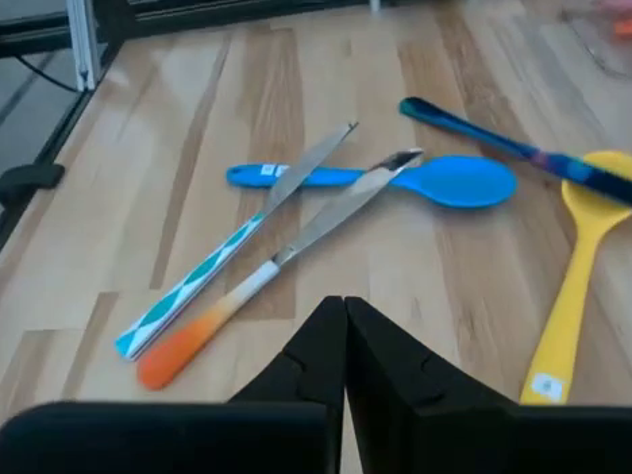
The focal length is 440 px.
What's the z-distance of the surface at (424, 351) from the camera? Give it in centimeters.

7.5 cm

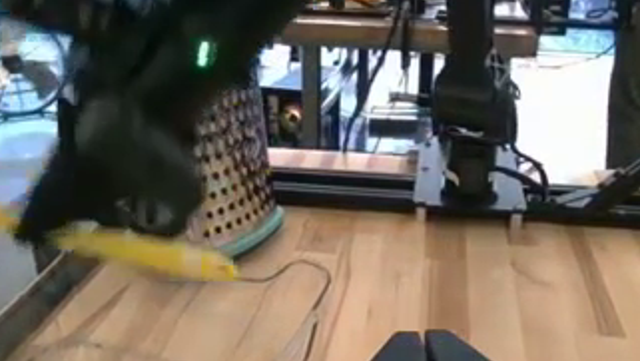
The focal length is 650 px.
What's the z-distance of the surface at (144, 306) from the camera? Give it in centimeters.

56.5 cm

